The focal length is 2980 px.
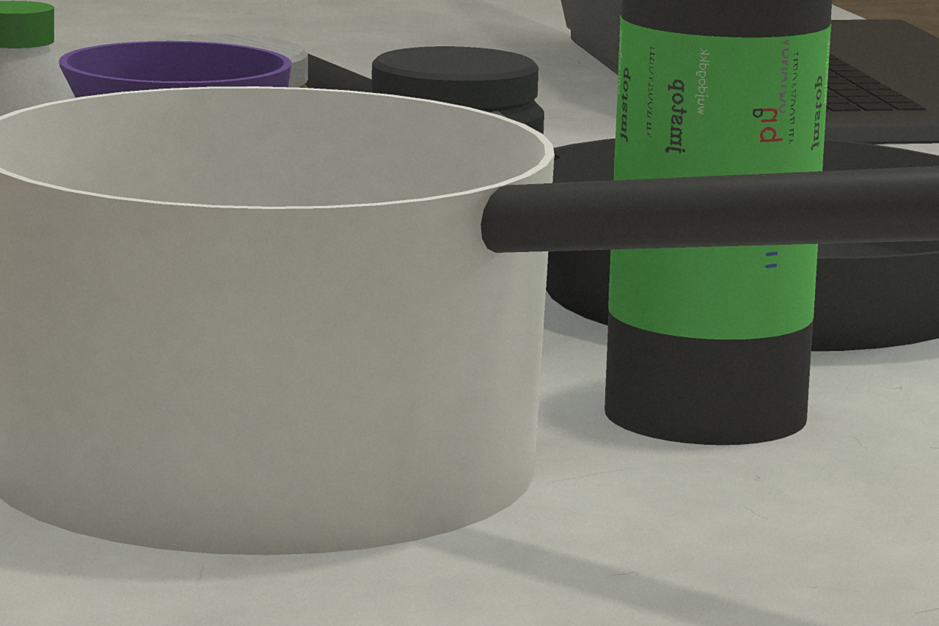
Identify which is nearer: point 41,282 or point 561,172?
point 41,282

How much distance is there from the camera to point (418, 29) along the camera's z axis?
6.314 ft

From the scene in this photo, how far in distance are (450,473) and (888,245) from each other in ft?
1.46

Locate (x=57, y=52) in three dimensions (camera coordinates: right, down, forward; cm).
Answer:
(-25.0, -15.8, 181.1)

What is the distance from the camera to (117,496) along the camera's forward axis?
0.96 meters

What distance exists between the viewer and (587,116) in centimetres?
166.6

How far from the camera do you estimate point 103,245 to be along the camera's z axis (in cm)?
93.9

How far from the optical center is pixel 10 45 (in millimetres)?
1109

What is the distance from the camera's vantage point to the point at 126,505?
0.96m

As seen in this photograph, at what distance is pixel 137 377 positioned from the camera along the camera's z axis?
0.95m

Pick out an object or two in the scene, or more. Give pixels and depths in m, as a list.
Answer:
- pot (318, 311): 0.938 m

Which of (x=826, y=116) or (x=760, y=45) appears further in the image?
(x=826, y=116)

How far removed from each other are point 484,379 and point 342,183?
165 mm

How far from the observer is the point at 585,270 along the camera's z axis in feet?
4.02

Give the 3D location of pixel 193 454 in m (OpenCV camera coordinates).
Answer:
(-0.088, 0.045, 0.950)

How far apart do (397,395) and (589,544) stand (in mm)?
82

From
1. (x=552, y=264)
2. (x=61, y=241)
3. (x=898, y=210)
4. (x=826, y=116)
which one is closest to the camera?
(x=898, y=210)

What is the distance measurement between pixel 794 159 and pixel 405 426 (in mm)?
195
